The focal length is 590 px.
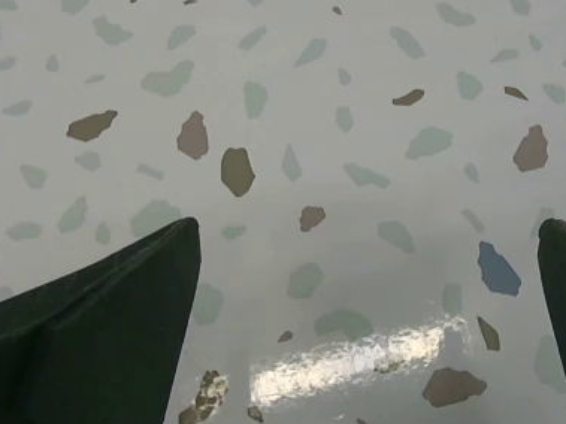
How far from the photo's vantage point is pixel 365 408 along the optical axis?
192 millimetres

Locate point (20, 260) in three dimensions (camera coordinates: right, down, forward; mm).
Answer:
(-90, 16, 220)

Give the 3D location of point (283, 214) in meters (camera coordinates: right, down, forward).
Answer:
(0.001, 0.001, 0.219)

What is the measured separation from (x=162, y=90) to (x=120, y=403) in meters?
0.157

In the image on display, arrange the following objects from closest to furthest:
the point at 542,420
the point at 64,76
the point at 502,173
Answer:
1. the point at 542,420
2. the point at 502,173
3. the point at 64,76

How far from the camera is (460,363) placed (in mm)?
195

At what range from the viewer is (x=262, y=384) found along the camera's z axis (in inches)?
7.80

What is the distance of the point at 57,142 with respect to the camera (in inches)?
9.34

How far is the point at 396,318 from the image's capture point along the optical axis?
0.662 feet

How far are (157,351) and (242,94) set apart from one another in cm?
13.5

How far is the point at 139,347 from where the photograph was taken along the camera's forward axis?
119 millimetres

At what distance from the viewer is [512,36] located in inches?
9.54

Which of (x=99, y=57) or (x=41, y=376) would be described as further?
(x=99, y=57)

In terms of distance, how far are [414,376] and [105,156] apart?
139mm

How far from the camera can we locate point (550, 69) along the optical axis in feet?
0.770

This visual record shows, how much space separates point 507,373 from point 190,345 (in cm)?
10.6

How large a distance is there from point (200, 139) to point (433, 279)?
0.103m

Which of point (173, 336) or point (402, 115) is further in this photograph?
point (402, 115)

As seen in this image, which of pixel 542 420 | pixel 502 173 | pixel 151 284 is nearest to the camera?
pixel 151 284

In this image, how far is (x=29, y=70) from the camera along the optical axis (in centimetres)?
25.1

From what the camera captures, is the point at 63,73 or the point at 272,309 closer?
the point at 272,309

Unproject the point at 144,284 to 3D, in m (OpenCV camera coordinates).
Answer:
(-0.026, 0.014, 0.120)

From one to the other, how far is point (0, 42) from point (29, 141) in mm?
51
